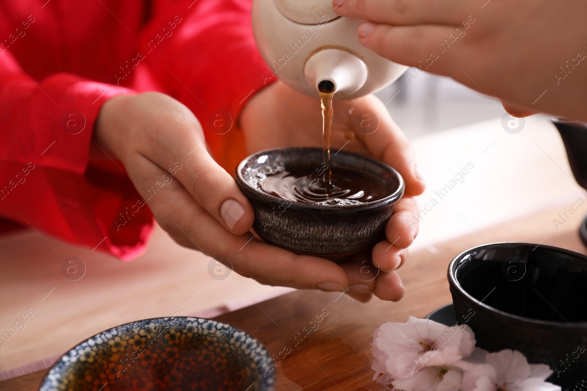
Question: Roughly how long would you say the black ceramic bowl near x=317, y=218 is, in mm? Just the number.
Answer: 73

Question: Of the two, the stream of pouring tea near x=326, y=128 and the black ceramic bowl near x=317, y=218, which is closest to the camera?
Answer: black ceramic bowl

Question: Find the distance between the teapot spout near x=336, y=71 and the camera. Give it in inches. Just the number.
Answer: 13.9

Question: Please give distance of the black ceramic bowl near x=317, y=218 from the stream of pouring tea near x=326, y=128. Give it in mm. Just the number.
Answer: 77

